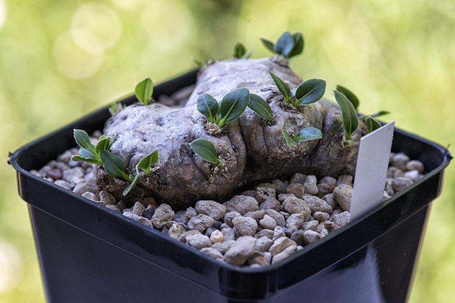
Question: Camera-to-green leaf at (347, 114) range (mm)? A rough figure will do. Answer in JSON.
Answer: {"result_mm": 233}

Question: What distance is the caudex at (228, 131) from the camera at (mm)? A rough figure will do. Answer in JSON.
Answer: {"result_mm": 227}

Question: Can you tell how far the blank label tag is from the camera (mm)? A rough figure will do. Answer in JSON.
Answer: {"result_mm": 216}

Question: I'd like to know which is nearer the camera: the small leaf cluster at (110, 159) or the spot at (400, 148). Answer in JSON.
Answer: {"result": "small leaf cluster at (110, 159)"}

